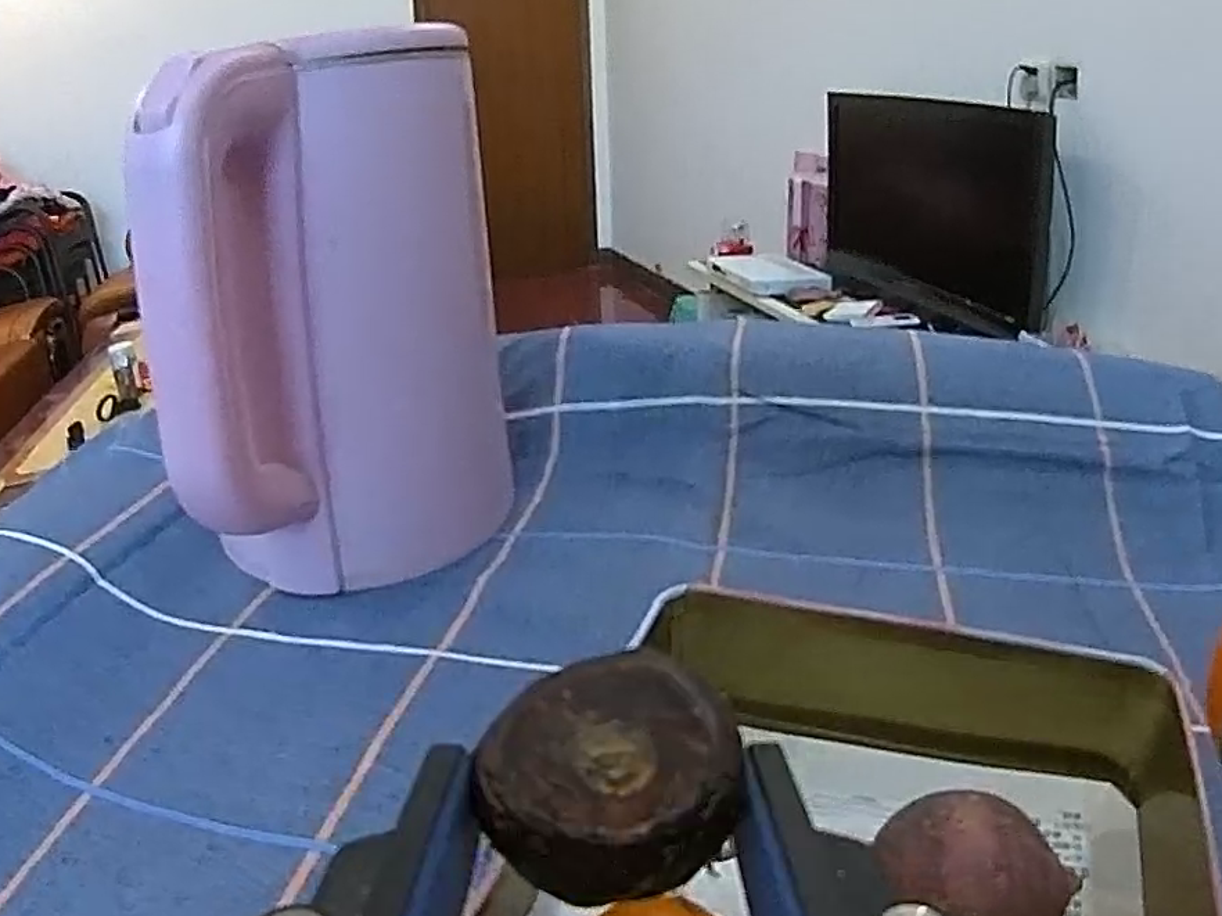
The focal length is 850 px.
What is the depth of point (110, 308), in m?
2.769
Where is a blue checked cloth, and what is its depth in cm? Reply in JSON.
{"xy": [76, 742], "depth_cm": 24.2}
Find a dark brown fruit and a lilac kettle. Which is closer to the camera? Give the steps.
Dark brown fruit: pixel (608, 779), depth ≈ 10.4 cm
Lilac kettle: pixel (299, 179), depth ≈ 25.0 cm
Depths: 10.4 < 25.0
Answer: dark brown fruit
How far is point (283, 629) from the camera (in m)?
0.305
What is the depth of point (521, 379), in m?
0.432
